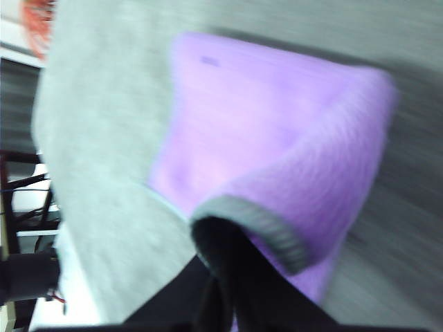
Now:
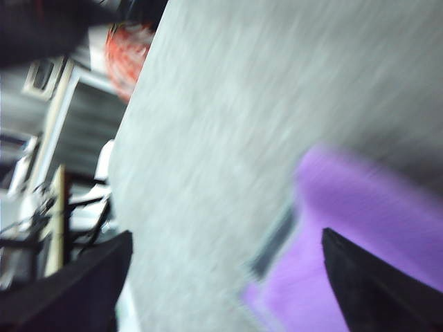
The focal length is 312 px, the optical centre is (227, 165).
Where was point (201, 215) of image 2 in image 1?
[120, 133]
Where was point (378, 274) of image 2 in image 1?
on the gripper
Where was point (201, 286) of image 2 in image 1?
[126, 196]
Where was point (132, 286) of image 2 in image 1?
[69, 225]
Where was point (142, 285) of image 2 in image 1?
[77, 220]
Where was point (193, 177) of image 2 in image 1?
[109, 101]
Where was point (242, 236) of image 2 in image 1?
[154, 136]
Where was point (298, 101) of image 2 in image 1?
out of view
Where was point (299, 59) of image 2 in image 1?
out of view
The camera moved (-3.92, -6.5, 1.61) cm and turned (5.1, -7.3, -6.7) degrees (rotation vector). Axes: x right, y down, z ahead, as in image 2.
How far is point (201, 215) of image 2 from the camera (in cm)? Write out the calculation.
Match in image 1: (120, 133)
Lens distortion: small
Without the rotation = (120, 133) rotated by (-5.1, 7.3, 6.7) degrees = (166, 152)
Disparity in y = 152 - 215 = -63 px
Pixels from centre = 152 - 165 = -13 px
Depth = (focal length * move down - pixels from centre * move ahead) / disparity = (312 * (-6.5) - (-13) * 1.61) / (-63) = (-2028 - (-20.93)) / (-63) = -2007.07 / (-63) = 31.9 cm
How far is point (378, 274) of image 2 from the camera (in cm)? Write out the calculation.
Match in image 1: it moves with the camera, so can't triangulate
Depth by eye: about 8.8 cm
